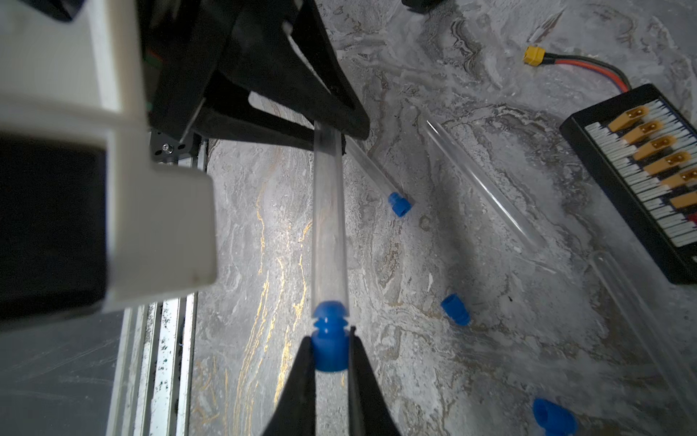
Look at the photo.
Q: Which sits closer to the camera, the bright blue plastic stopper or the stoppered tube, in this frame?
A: The bright blue plastic stopper.
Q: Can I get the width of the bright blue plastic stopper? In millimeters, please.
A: 14mm.
